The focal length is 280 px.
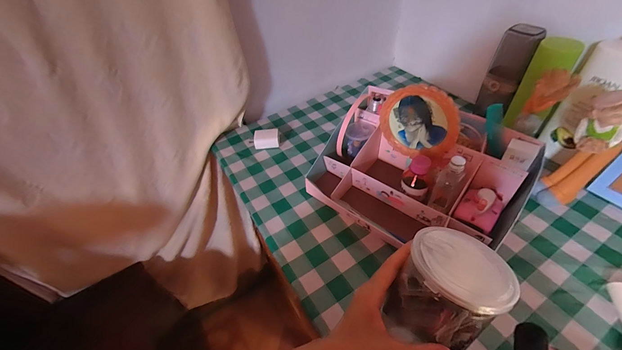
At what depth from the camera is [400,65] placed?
0.844m

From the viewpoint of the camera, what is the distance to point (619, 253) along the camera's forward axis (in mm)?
407

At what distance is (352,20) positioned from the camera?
749mm

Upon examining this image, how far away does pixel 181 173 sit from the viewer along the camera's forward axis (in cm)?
67.7

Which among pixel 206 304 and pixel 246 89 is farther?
pixel 206 304

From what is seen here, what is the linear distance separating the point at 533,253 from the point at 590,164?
0.166 metres

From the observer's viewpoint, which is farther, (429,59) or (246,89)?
(429,59)

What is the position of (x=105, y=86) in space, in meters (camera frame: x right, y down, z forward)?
(-0.373, -0.162, 0.505)

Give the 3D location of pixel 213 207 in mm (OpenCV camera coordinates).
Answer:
(-276, 91, 787)

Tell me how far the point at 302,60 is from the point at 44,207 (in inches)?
25.52

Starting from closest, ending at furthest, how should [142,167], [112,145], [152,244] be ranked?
[112,145], [142,167], [152,244]

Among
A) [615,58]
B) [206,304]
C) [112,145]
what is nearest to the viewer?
[615,58]

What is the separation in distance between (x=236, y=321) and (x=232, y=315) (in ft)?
0.113

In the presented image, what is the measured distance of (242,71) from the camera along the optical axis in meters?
0.593

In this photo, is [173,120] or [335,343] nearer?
[335,343]

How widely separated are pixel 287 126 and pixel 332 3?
0.333 meters

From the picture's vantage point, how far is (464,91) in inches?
27.90

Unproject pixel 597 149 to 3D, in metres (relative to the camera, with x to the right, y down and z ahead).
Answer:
(0.400, -0.035, 0.387)

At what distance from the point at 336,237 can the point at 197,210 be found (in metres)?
0.449

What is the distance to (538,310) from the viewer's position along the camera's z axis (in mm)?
365

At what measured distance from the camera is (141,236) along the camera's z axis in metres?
0.714

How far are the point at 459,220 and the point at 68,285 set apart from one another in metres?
0.856

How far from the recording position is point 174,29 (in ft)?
1.676
